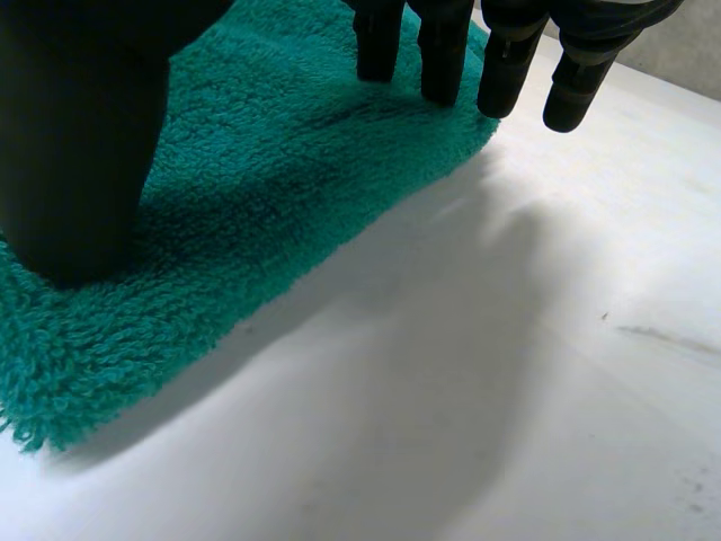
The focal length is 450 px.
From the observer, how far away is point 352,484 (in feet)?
0.29

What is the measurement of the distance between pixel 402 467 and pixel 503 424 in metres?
0.03

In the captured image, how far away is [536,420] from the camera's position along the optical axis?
111 millimetres

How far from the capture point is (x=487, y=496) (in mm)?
94

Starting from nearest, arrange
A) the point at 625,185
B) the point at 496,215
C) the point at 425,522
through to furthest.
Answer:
the point at 425,522
the point at 496,215
the point at 625,185

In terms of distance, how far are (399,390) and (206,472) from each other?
1.86 inches

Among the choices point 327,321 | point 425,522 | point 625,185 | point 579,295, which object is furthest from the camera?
point 625,185

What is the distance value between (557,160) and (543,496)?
7.81 inches

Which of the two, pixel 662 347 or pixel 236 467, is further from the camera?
pixel 662 347

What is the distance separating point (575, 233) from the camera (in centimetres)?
18.7

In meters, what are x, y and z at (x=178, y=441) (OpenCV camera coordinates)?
(-0.037, 0.036, 0.091)

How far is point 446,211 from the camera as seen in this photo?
0.18 metres

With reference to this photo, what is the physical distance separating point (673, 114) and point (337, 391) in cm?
44.1

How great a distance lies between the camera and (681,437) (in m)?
0.12

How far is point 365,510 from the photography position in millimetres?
87

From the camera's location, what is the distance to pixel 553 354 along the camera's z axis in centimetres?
13.0

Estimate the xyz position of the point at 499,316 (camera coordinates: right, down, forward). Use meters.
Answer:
(0.045, 0.015, 0.138)

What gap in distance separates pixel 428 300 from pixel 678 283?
0.363 feet

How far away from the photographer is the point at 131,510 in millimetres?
81

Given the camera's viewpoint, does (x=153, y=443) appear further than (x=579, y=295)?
No

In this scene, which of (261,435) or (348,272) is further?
(348,272)

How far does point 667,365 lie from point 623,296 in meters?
0.03

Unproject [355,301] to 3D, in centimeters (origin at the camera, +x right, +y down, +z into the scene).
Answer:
(0.0, 1.0, 13.0)
